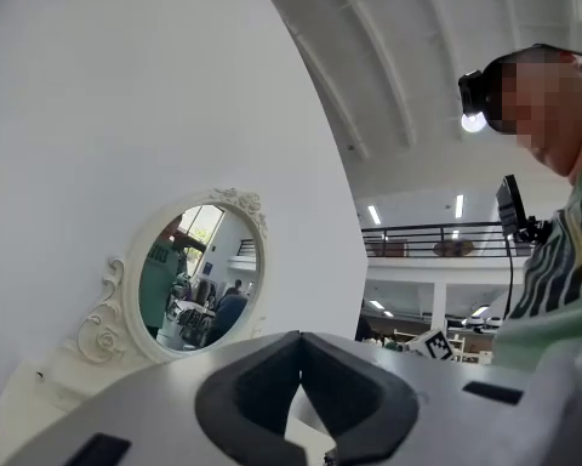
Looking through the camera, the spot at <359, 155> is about 5.70 meters away.
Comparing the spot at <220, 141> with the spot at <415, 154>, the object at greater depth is the spot at <415, 154>.
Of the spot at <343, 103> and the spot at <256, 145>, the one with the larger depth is the spot at <343, 103>.
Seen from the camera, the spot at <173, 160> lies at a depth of 0.54 meters.
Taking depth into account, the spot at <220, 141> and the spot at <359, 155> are 6.07 meters apart.
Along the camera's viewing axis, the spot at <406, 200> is 5.20 meters out.
